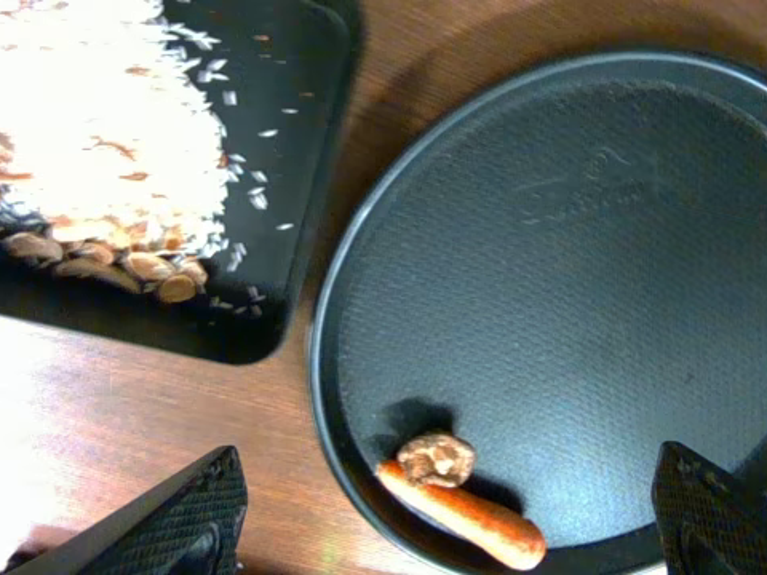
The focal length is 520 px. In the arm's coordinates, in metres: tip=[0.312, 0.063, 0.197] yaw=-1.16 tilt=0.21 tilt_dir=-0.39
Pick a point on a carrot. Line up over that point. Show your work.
Carrot: pixel (475, 518)
Spot straight below the gripper: (396, 235)
Error right in the picture ≈ 0.046 m
Error up in the picture ≈ -0.183 m
Picture right, in the arm's axes = (cos(yaw), sin(yaw)) = (cos(-1.16), sin(-1.16)) = (0.399, -0.917)
Picture up, in the arm's axes = (-sin(yaw), cos(yaw)) = (0.917, 0.399)
Move = error right * picture right + error up * picture up = 0.046 * (0.399, -0.917) + (-0.183) * (0.917, 0.399) = (-0.149, -0.115) m
Goal = tip + move = (0.312, 0.063) + (-0.149, -0.115) = (0.163, -0.052) m
Length of the move = sqrt((-0.149)^2 + (-0.115)^2) = 0.188 m
Lined up before the move (within 0.02 m)? 0.188 >= 0.02, so no
